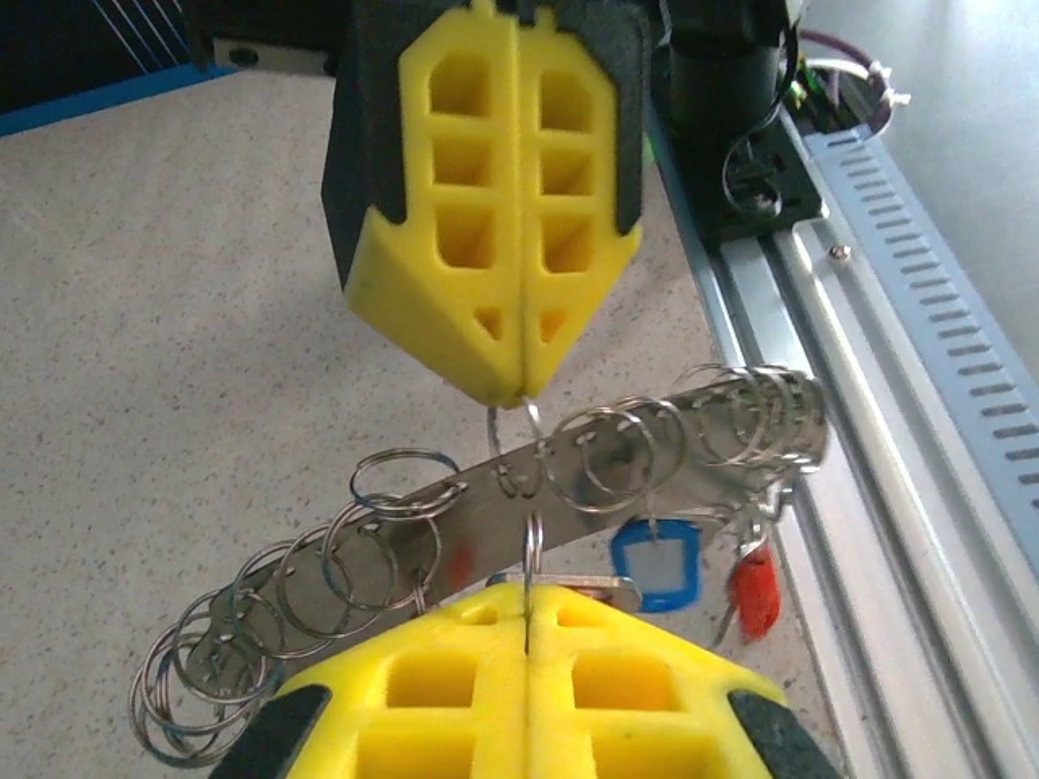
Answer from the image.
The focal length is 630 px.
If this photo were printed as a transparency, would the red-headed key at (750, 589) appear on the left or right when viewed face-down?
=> left
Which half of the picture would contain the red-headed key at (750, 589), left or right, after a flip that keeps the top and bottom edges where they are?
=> left
